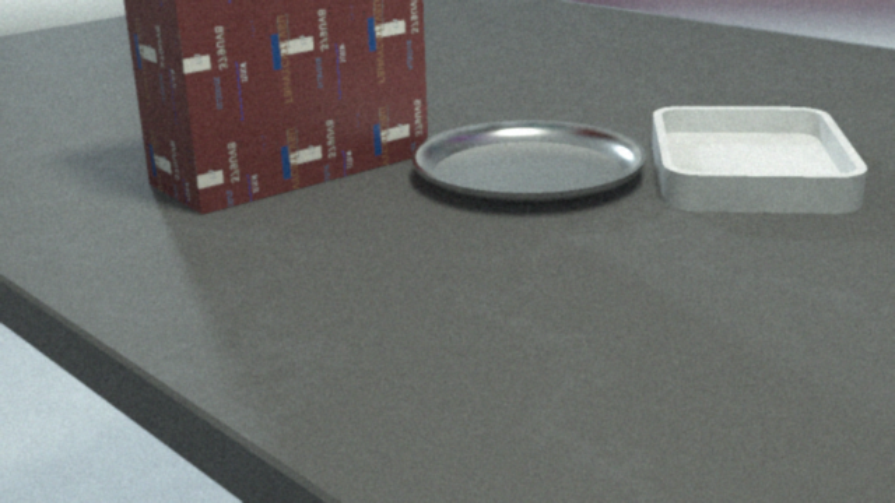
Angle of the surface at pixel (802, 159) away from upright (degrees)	90
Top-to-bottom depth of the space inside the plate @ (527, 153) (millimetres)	10
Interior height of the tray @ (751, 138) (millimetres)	15
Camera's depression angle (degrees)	23
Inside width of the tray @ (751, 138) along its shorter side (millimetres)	94
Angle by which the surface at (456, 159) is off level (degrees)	2
